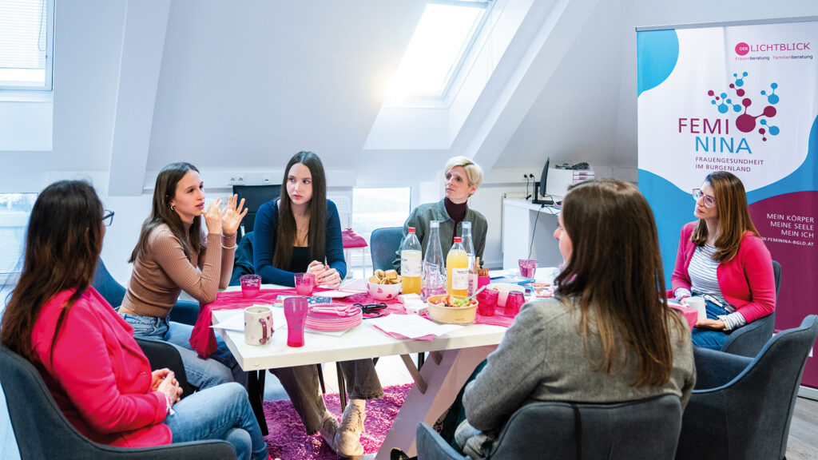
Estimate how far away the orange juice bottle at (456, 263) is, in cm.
235.0
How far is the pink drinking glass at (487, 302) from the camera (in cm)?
227.3
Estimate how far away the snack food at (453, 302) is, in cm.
221.1
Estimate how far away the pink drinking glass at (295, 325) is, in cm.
192.2
